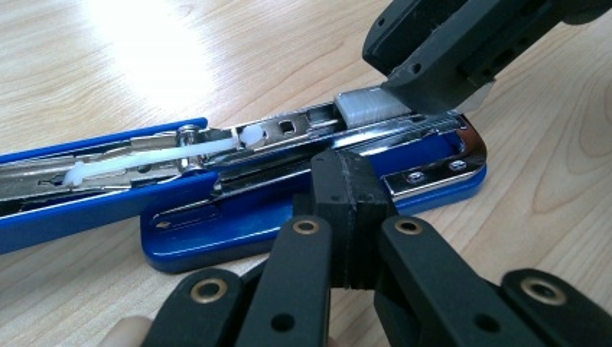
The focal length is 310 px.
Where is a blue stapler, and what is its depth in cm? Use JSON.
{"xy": [210, 182], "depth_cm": 9.3}
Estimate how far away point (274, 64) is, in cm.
17.2
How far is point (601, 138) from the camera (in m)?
0.146
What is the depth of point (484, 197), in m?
0.127
